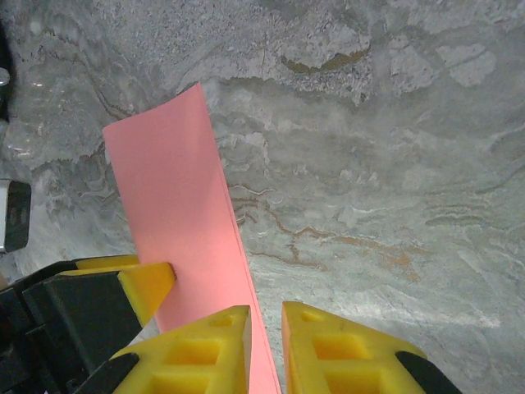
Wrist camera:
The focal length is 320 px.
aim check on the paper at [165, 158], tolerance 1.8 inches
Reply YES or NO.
NO
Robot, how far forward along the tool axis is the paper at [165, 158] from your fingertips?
~5.1 inches
